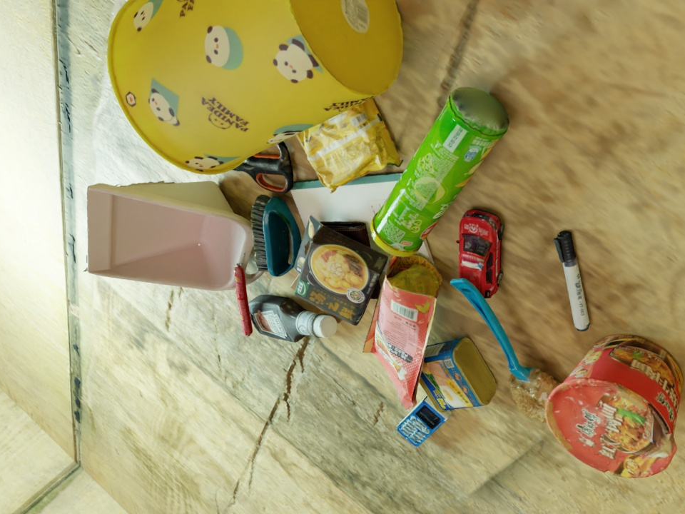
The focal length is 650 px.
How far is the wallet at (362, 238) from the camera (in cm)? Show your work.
Edges: (327, 221), (377, 297)
True size across the line of sight ≈ 13.2 cm
Apparent size = sqrt((377 - 327)^2 + (297 - 221)^2) = 91 px
Distance from the camera = focal length * true size / apparent size = 650 * 13.2 / 91 = 94.3 cm
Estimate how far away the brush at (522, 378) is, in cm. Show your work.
Edges: (450, 282), (547, 396)
True size across the line of sight ≈ 19.0 cm
Apparent size = sqrt((547 - 450)^2 + (396 - 282)^2) = 150 px
Distance from the camera = focal length * true size / apparent size = 650 * 19.0 / 150 = 82.3 cm
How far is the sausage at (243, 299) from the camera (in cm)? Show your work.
Edges: (237, 264), (248, 335)
True size across the line of sight ≈ 12.3 cm
Apparent size = sqrt((248 - 237)^2 + (335 - 264)^2) = 72 px
Distance from the camera = focal length * true size / apparent size = 650 * 12.3 / 72 = 111.0 cm
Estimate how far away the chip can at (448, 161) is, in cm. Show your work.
Edges: (491, 94), (386, 252)
True size across the line of sight ≈ 21.7 cm
Apparent size = sqrt((491 - 386)^2 + (252 - 94)^2) = 190 px
Distance from the camera = focal length * true size / apparent size = 650 * 21.7 / 190 = 74.2 cm
